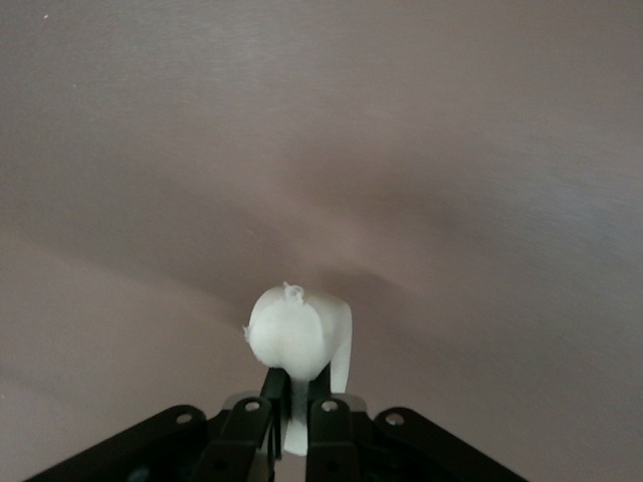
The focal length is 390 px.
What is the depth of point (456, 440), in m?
0.101
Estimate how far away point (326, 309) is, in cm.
15.7
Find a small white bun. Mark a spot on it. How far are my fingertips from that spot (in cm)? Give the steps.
Where the fingertips would meet: at (300, 392), depth ≈ 16.4 cm
Small white bun: at (297, 331), depth ≈ 14.7 cm
Forward = object depth - fingertip depth = 14.7 - 16.4 = -1.7 cm
Right of the fingertips ≈ 0.0 cm
Down from the fingertips ≈ -2.9 cm
Total distance = √(forward² + right² + down²) = √((-1.7)² + 0.0² + (-2.9)²) = 3.4 cm
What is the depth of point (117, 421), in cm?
24.0
